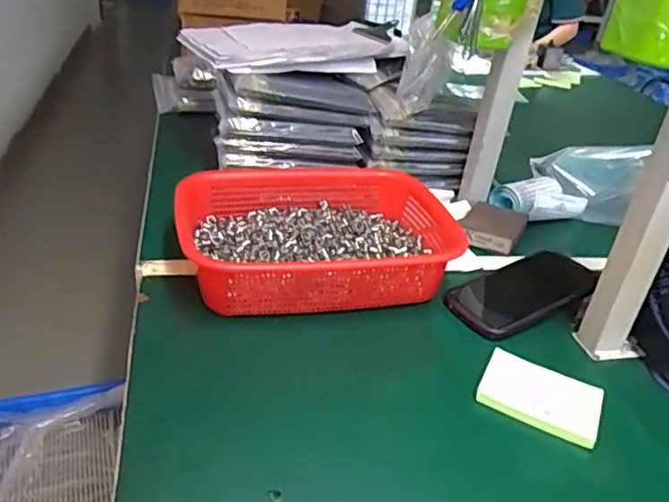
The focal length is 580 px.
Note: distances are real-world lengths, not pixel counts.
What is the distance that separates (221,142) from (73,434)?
2.325 feet

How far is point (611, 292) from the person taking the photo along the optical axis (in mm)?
557

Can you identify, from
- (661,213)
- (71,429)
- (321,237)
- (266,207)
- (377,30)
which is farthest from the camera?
(71,429)

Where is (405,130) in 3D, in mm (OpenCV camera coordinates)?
(94, -161, 782)

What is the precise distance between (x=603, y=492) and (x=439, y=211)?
346 millimetres

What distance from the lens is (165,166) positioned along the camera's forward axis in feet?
3.63

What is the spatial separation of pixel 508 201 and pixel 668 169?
34.3cm

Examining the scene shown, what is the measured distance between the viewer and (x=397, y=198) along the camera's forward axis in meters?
0.72

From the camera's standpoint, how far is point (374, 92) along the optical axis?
0.82 meters

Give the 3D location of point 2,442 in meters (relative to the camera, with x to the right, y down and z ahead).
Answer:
(-0.627, 0.361, 1.082)

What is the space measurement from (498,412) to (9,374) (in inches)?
75.65

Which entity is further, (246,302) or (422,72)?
(422,72)

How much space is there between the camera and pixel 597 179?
2.885 feet

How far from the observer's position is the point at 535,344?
1.926ft

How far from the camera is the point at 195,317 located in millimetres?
567

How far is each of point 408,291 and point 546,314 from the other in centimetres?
14.7

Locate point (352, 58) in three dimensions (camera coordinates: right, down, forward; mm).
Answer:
(25, -271, 815)

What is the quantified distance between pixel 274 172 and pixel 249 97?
0.11 m

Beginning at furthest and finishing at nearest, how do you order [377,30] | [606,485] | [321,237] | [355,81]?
[377,30] → [355,81] → [321,237] → [606,485]

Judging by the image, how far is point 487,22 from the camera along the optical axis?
66.5cm

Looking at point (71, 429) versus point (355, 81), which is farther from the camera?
point (71, 429)

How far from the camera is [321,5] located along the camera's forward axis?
2.37 metres

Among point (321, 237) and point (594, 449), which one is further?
point (321, 237)
